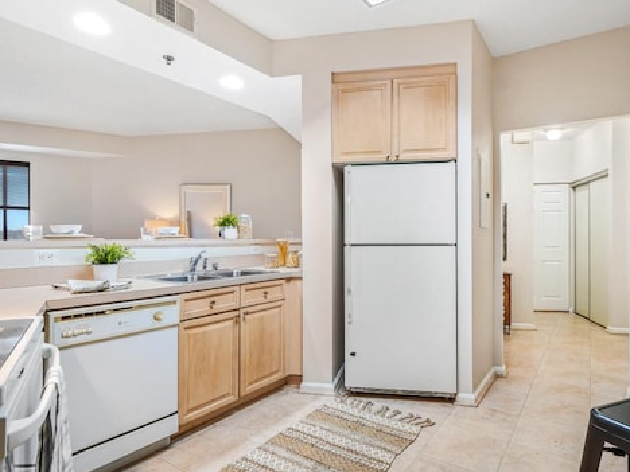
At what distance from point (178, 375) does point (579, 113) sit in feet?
10.9

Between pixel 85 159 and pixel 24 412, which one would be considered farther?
pixel 85 159

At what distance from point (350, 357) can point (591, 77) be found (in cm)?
274

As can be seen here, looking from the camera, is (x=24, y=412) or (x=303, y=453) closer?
(x=24, y=412)

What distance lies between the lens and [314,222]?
11.1ft

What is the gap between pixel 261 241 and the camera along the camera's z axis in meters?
4.17

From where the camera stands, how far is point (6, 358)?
119 cm

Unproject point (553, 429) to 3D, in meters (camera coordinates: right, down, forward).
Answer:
(1.43, 1.16, 2.60)

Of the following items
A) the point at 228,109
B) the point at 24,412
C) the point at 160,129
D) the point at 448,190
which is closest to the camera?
the point at 24,412

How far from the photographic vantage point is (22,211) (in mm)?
6762

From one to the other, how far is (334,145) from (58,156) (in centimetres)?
519

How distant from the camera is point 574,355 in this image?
412cm

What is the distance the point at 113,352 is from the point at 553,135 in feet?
17.5

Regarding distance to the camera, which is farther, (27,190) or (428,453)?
(27,190)

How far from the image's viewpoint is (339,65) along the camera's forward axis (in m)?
3.28

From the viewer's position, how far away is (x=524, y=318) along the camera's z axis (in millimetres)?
5409

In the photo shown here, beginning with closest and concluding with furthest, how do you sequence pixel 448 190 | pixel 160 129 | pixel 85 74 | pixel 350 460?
pixel 350 460 < pixel 448 190 < pixel 85 74 < pixel 160 129

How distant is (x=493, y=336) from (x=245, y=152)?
393cm

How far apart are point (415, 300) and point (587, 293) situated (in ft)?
13.0

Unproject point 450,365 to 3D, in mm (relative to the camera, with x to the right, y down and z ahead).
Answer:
(928, 883, 3027)

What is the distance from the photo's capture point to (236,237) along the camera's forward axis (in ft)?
13.6

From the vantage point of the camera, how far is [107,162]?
269 inches

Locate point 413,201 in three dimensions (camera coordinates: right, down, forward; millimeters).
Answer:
(689, -243, 3081)
